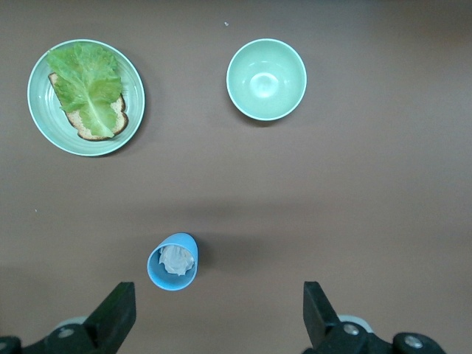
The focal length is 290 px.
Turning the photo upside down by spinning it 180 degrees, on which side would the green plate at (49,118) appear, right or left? Right
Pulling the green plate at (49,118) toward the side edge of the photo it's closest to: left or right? Left
